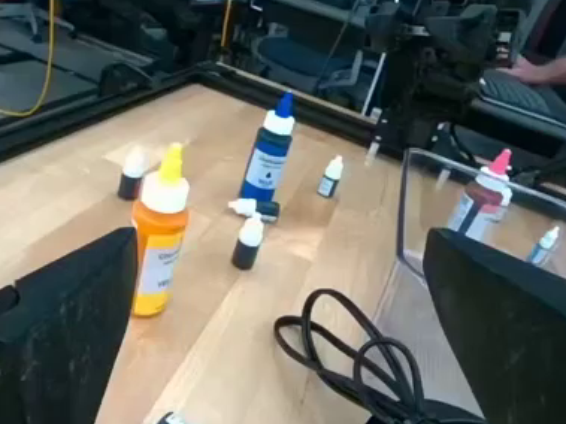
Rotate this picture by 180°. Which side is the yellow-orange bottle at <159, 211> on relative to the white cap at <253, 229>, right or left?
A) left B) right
B) right
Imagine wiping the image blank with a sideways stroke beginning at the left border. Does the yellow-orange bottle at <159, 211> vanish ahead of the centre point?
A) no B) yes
B) yes
